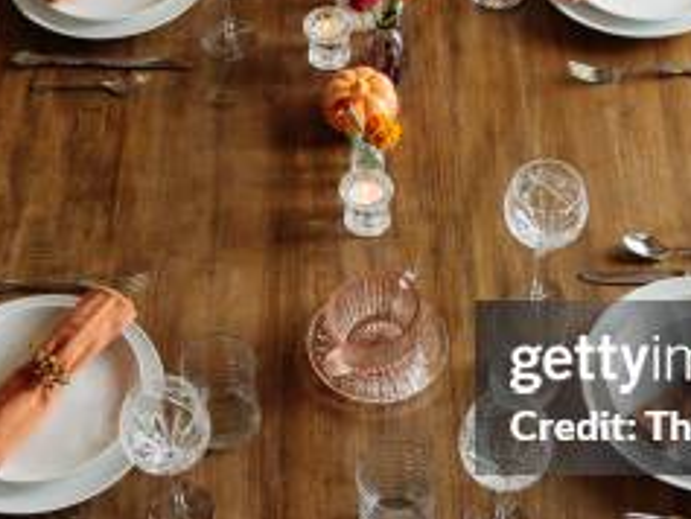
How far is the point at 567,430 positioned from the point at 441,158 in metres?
0.35

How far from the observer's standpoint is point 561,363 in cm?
144

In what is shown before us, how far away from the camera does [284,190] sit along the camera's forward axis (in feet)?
5.17

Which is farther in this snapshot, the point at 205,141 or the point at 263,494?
the point at 205,141

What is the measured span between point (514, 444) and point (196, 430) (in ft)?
0.95

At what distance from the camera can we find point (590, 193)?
61.3 inches

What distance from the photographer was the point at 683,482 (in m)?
1.33

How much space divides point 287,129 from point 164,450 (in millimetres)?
439

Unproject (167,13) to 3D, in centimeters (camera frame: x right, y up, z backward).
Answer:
(-21, 29, -172)

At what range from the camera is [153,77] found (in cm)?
169

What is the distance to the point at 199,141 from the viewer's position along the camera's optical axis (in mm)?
1621

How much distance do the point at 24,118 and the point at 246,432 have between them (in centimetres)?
50

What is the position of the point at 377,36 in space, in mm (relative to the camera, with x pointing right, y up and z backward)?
(37, 260, -1689)

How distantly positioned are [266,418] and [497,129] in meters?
0.44

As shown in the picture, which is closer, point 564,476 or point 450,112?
point 564,476

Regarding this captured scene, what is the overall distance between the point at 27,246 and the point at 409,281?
41 centimetres

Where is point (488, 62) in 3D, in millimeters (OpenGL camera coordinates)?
(165, 228, -1687)

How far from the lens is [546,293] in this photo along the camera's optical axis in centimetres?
148

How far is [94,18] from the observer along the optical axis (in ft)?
5.63

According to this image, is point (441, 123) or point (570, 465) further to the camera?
point (441, 123)

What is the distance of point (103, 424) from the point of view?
141 centimetres
